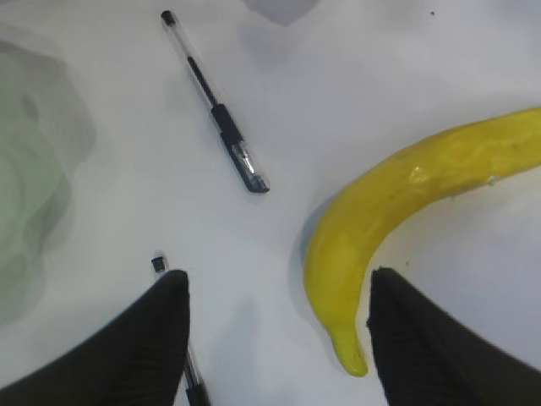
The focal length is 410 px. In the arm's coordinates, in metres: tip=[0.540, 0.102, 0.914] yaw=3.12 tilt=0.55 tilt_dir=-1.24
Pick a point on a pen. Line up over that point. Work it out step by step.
Pen: pixel (233, 141)
Where the gripper would land: (317, 275)
Gap right in the picture ≈ -0.056 m
Gap up in the picture ≈ 0.083 m
Picture right, in the arm's axes = (cos(yaw), sin(yaw)) = (cos(3.12), sin(3.12)) = (-1.000, 0.022)
Picture up, in the arm's axes = (-sin(yaw), cos(yaw)) = (-0.022, -1.000)
Move = gap right · picture right + gap up · picture up = -0.056 · (-1.000, 0.022) + 0.083 · (-0.022, -1.000) = (0.054, -0.084) m
Goal = tip + move = (0.540, 0.102) + (0.054, -0.084) = (0.594, 0.018) m
Distance to move = √(0.054² + (-0.084)²) = 0.100 m
Lined up to begin with (within 0.02 m)? 0.100 ≥ 0.02, so no
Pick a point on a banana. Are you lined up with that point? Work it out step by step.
Banana: pixel (455, 161)
Where the gripper would land: (317, 275)
Gap right in the picture ≈ 0.073 m
Gap up in the picture ≈ 0.060 m
Picture right, in the arm's axes = (cos(yaw), sin(yaw)) = (cos(3.12), sin(3.12)) = (-1.000, 0.022)
Picture up, in the arm's axes = (-sin(yaw), cos(yaw)) = (-0.022, -1.000)
Move = gap right · picture right + gap up · picture up = 0.073 · (-1.000, 0.022) + 0.060 · (-0.022, -1.000) = (-0.074, -0.058) m
Goal = tip + move = (0.540, 0.102) + (-0.074, -0.058) = (0.466, 0.044) m
Distance to move = √((-0.074)² + (-0.058)²) = 0.094 m
Lined up (within 0.02 m)? 0.094 ≥ 0.02, so no
